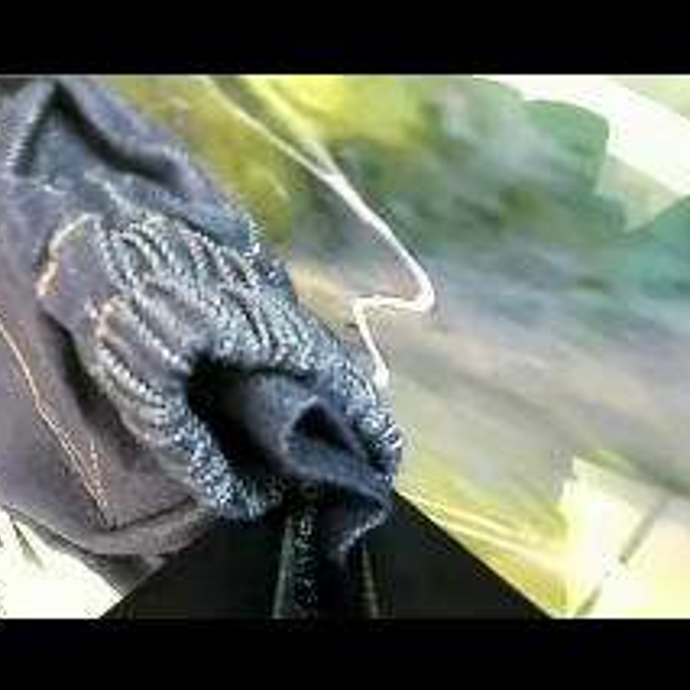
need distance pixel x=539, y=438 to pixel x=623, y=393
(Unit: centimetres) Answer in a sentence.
That's roughly 3.6 centimeters.
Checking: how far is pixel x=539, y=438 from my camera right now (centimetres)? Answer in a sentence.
It's 22.5 centimeters away.
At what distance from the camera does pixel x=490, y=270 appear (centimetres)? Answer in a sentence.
That's 20.7 centimeters.
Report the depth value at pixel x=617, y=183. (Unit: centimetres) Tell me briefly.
Approximately 17.1 centimeters.
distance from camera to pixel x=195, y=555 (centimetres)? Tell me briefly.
About 11.4 centimeters from the camera.
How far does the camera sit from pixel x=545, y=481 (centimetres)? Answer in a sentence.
I'd estimate 23.1 centimeters.
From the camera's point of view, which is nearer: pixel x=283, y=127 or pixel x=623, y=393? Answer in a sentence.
I'd say pixel x=623, y=393.
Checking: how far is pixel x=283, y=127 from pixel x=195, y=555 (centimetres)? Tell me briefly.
roughly 15.9 centimeters
